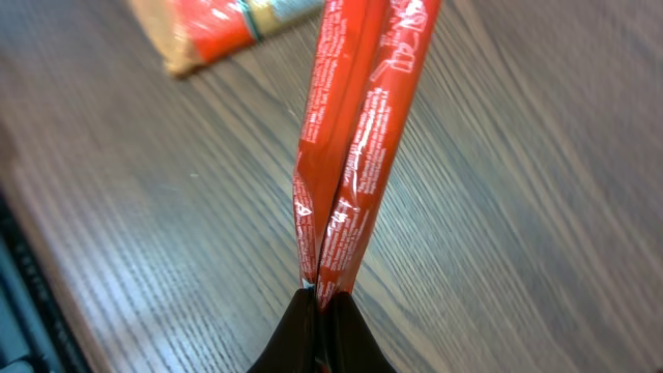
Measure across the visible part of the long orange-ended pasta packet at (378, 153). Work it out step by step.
Actual size ≈ 1.2 cm
Endpoints: (351, 145), (394, 158)
Size in pixels = √((394 - 351)² + (158 - 145)²) = 45 px
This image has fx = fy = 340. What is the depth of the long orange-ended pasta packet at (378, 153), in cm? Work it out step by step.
Depth = focal length · actual size / size in pixels = 340 · 1.2 / 45 = 9.1 cm
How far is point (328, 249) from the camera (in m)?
0.088
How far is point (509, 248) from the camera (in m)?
0.232
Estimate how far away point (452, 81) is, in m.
0.248
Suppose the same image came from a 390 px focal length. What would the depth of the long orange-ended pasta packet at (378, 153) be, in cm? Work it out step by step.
Depth = focal length · actual size / size in pixels = 390 · 1.2 / 45 = 10.4 cm
